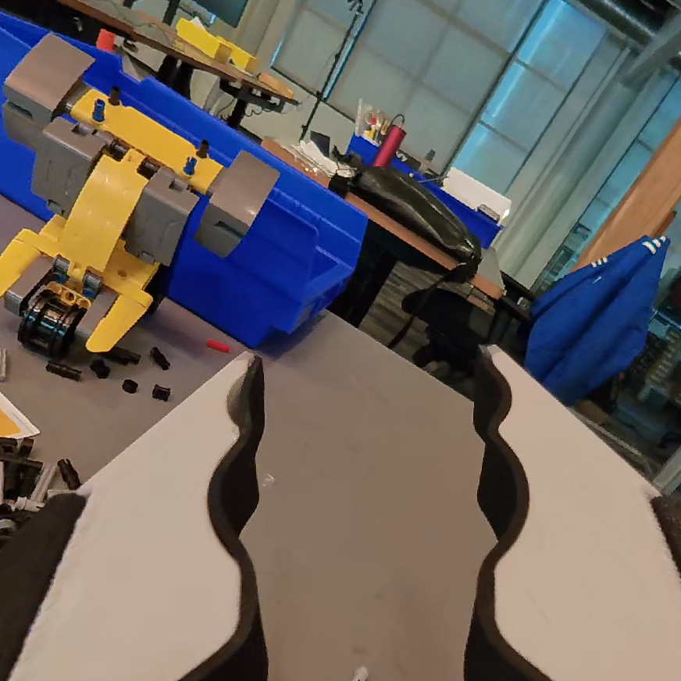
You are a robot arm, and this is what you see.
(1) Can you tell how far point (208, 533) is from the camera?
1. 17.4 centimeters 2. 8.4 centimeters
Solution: 2.
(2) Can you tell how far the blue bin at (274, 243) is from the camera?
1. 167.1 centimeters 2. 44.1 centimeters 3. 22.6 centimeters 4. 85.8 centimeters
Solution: 2.
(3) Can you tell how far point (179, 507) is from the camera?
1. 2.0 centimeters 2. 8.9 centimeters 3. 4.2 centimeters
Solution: 2.
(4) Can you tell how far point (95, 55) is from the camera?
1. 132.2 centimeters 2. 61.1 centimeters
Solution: 2.
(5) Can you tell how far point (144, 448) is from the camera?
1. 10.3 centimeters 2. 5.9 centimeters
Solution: 1.
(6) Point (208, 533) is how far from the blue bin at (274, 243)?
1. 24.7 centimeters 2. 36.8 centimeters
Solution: 2.
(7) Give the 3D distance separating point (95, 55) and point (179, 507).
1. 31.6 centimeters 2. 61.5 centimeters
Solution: 2.
